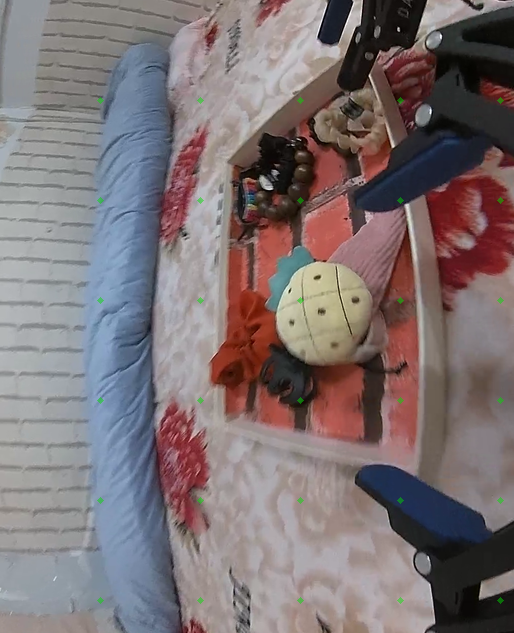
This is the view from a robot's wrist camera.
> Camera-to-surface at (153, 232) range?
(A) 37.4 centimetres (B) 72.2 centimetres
B
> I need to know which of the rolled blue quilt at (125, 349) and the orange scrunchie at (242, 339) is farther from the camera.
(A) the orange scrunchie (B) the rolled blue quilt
B
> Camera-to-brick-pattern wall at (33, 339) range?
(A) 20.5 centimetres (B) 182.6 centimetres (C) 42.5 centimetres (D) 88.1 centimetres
D
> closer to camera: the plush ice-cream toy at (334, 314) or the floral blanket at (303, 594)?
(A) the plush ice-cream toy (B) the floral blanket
A
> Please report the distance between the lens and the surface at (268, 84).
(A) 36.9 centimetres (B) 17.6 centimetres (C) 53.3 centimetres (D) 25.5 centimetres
A
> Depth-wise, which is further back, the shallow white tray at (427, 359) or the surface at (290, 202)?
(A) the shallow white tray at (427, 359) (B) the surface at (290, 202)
B
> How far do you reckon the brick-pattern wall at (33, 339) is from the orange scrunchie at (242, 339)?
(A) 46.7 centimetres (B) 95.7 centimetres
B
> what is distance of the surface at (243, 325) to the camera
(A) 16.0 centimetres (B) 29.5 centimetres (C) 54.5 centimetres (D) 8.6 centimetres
B
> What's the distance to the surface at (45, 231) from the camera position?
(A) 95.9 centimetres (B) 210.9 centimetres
A
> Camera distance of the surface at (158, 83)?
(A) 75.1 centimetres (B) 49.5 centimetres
A
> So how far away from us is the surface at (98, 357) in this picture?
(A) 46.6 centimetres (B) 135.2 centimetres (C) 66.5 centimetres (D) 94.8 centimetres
C
